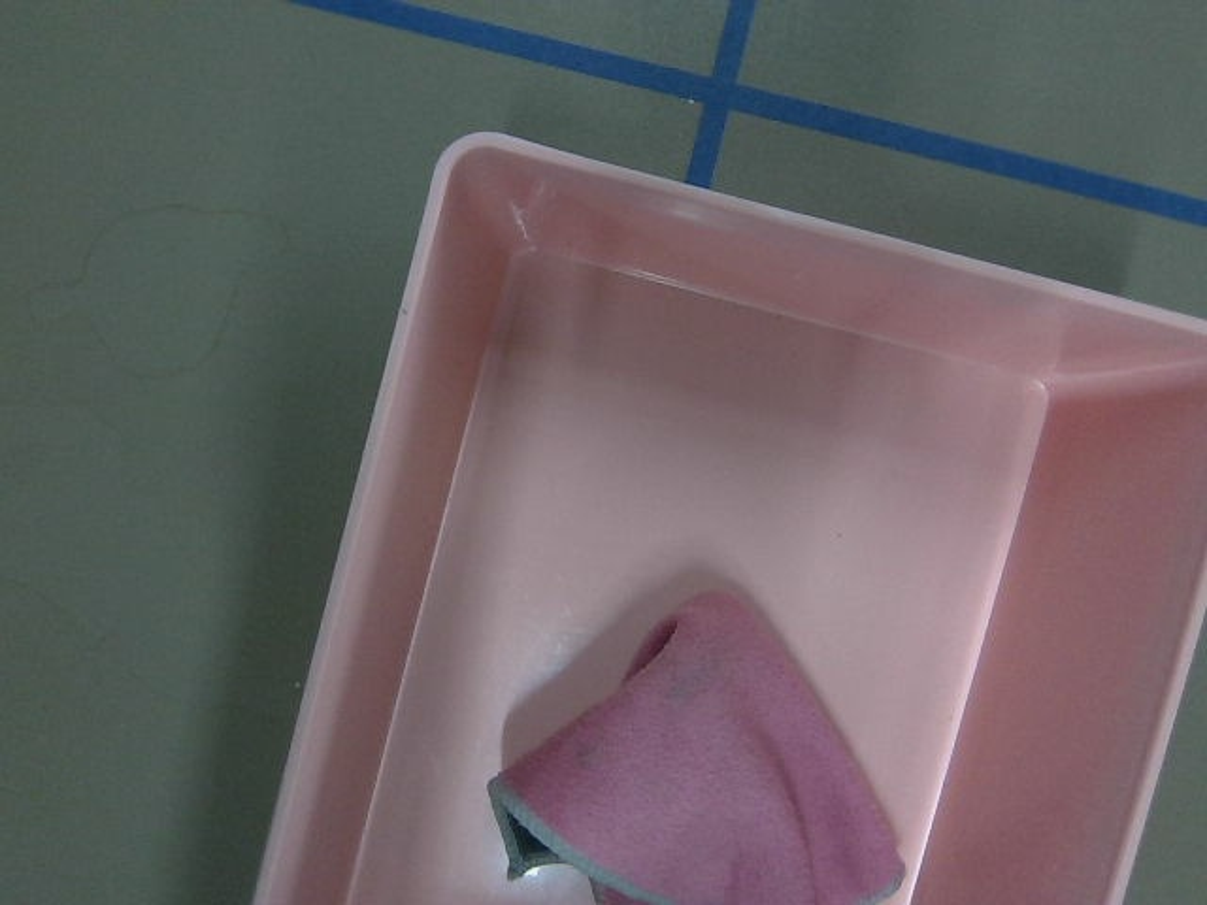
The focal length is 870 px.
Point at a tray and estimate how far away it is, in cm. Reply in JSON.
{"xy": [664, 391], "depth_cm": 34.7}
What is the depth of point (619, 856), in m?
0.301
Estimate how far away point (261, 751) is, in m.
0.356
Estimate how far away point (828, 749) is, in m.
0.342
